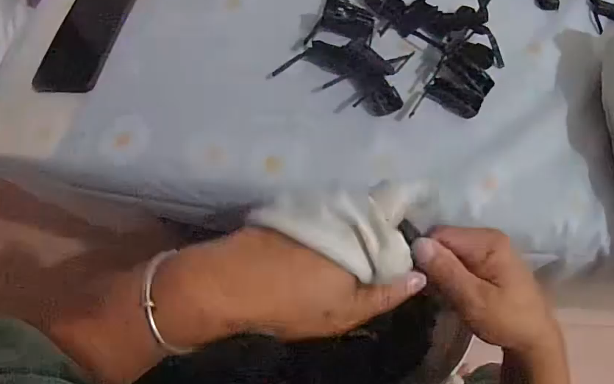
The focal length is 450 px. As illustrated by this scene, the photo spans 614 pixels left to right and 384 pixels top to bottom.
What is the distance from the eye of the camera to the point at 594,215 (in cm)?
33.5

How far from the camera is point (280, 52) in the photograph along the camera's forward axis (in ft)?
1.29

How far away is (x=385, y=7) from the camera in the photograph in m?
0.40

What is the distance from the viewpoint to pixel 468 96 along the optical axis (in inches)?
14.45

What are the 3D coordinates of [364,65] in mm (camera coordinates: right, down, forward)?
(48, -108, 374)

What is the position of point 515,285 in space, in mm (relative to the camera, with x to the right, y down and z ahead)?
(133, 60, 264)

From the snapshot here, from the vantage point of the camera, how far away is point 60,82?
37.3cm

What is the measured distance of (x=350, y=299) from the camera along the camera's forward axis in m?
0.24

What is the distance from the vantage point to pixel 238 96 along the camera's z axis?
37.2 centimetres

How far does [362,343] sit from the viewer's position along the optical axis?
646 mm

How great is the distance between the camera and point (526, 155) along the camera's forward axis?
1.156 ft
